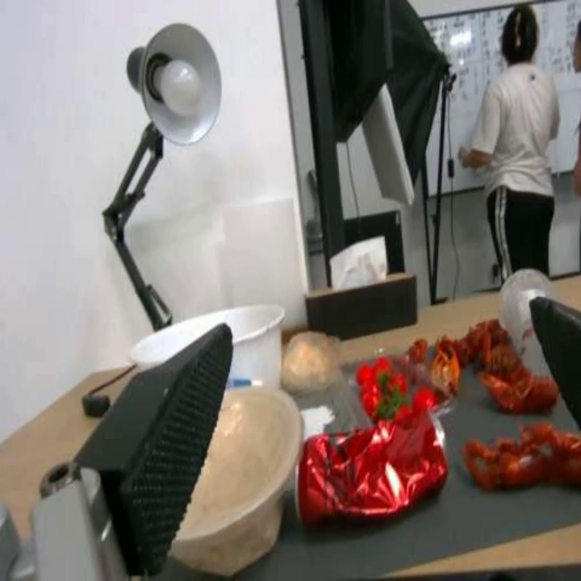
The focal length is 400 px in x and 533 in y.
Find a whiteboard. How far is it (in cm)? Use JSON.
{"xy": [468, 37], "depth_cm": 250.2}
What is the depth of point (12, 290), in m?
0.810
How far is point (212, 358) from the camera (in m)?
0.107
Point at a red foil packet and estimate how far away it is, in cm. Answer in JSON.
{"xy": [363, 474], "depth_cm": 33.7}
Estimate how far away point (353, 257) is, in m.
0.829
